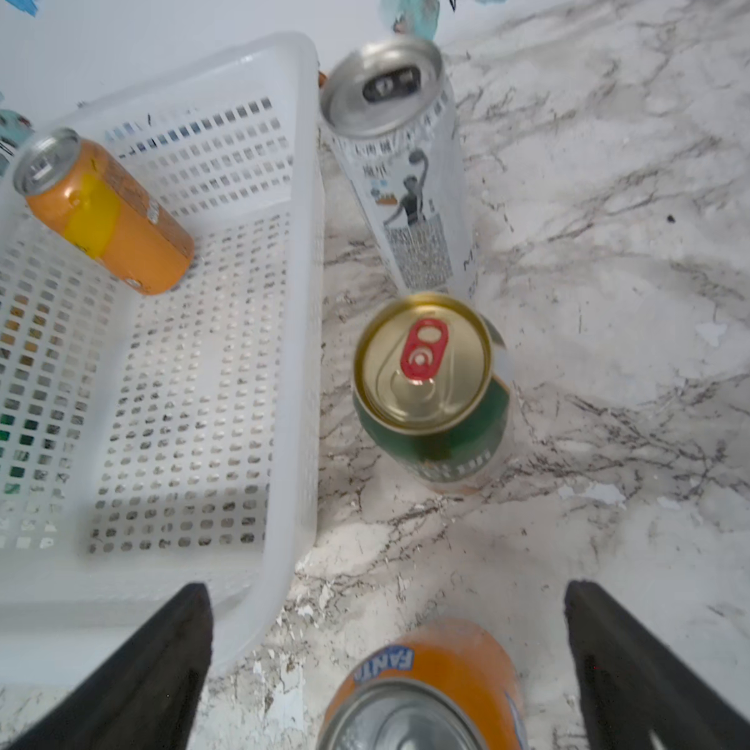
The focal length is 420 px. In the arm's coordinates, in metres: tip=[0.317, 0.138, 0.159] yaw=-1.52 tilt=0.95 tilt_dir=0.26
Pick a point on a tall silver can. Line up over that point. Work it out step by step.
Tall silver can: at (389, 115)
Where the gripper would land: (459, 601)
Offset right in the picture ≈ 0.002 m
Offset up in the picture ≈ 0.164 m
Picture right, in the arm's axes = (cos(yaw), sin(yaw)) = (cos(-1.52), sin(-1.52)) = (0.051, -0.999)
Picture up, in the arm's axes = (-sin(yaw), cos(yaw)) = (0.999, 0.051)
Move = offset right × picture right + offset up × picture up = 0.002 × (0.051, -0.999) + 0.164 × (0.999, 0.051) = (0.164, 0.006) m
Target = tip + move = (0.317, 0.138) + (0.164, 0.006) = (0.481, 0.144) m
Length of the move = √(0.164² + 0.006²) = 0.164 m
Already lined up (within 0.02 m)? 0.164 ≥ 0.02, so no
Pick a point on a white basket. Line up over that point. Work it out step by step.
White basket: at (97, 467)
Where the gripper would land: (459, 601)
Offset right in the picture ≈ -0.267 m
Offset up in the picture ≈ 0.083 m
Picture right, in the arm's axes = (cos(yaw), sin(yaw)) = (cos(-1.52), sin(-1.52)) = (0.051, -0.999)
Picture up, in the arm's axes = (-sin(yaw), cos(yaw)) = (0.999, 0.051)
Move = offset right × picture right + offset up × picture up = -0.267 × (0.051, -0.999) + 0.083 × (0.999, 0.051) = (0.069, 0.271) m
Target = tip + move = (0.317, 0.138) + (0.069, 0.271) = (0.386, 0.409) m
Length of the move = √(0.069² + 0.271²) = 0.280 m
Already lined up (within 0.02 m)? 0.280 ≥ 0.02, so no
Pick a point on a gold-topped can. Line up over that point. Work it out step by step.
Gold-topped can: at (431, 355)
Where the gripper would land: (459, 601)
Offset right in the picture ≈ 0.009 m, after correcting for the viewing angle (in raw pixels, the point is left of the landing spot)
Offset up in the picture ≈ 0.079 m
Picture right, in the arm's axes = (cos(yaw), sin(yaw)) = (cos(-1.52), sin(-1.52)) = (0.051, -0.999)
Picture up, in the arm's axes = (-sin(yaw), cos(yaw)) = (0.999, 0.051)
Move = offset right × picture right + offset up × picture up = 0.009 × (0.051, -0.999) + 0.079 × (0.999, 0.051) = (0.079, -0.005) m
Target = tip + move = (0.317, 0.138) + (0.079, -0.005) = (0.396, 0.133) m
Length of the move = √(0.079² + (-0.005)²) = 0.079 m
Already lined up (within 0.02 m)? 0.079 ≥ 0.02, so no
